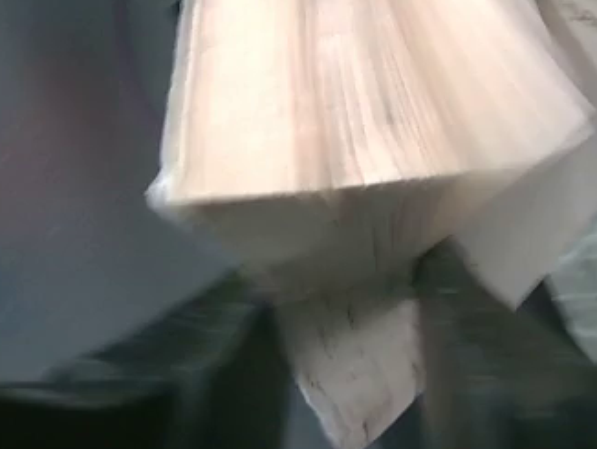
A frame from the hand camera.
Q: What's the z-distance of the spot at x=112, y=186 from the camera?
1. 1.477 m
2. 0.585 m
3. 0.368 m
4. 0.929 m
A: 2
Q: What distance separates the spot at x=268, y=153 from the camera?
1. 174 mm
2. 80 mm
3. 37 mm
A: 2
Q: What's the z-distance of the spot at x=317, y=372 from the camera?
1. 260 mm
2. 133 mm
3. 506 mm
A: 2
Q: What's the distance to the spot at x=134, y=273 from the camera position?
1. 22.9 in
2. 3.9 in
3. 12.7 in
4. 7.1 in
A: 1
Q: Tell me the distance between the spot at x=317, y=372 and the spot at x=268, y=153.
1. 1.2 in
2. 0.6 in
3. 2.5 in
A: 3
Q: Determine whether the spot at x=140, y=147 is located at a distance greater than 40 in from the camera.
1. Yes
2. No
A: 2
